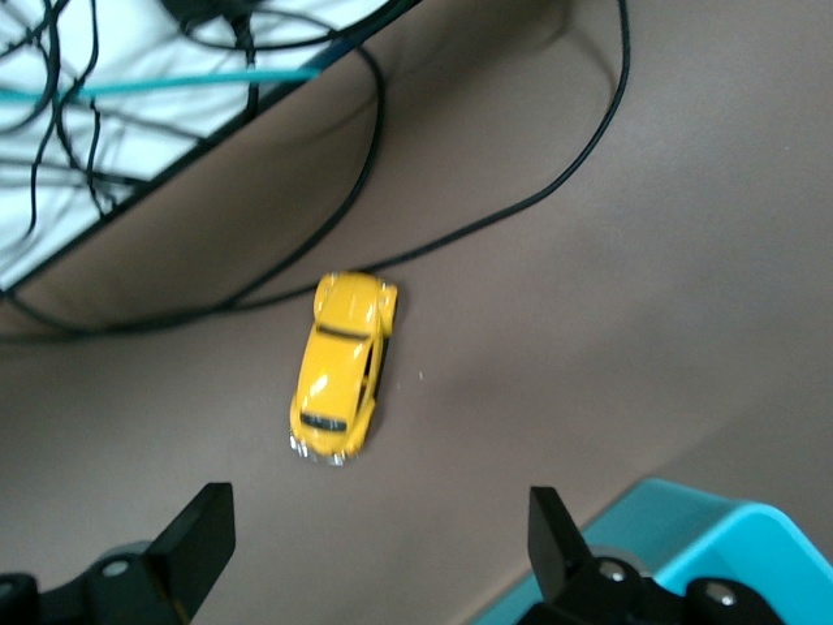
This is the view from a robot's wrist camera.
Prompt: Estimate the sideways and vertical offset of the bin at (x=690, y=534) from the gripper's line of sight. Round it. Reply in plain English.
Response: Relative to where the gripper currently aims, the bin lies 13 cm right and 4 cm down.

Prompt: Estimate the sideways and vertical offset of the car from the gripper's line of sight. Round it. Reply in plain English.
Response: Relative to where the gripper currently aims, the car lies 3 cm left and 2 cm up.

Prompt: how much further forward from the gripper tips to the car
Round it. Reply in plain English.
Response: To be level with the car, the gripper must still advance 12 cm.

